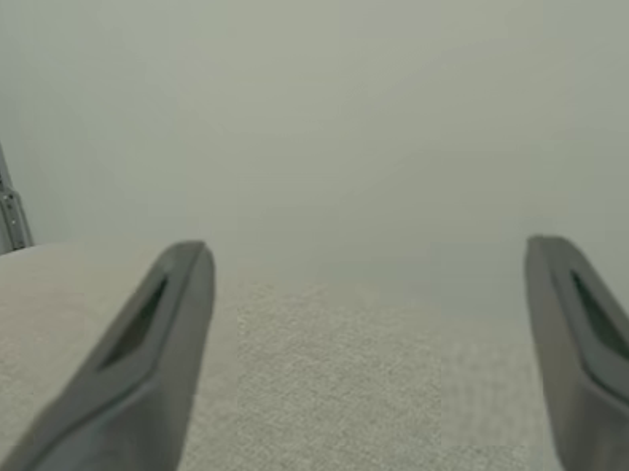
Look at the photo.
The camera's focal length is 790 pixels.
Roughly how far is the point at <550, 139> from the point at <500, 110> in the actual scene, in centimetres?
approximately 5 cm
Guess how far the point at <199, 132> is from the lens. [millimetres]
approximately 930 mm
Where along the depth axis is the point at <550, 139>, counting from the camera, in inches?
approximately 26 in
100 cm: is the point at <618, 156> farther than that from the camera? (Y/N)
N
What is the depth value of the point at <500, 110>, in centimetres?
approximately 67 cm
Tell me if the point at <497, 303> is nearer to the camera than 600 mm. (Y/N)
N
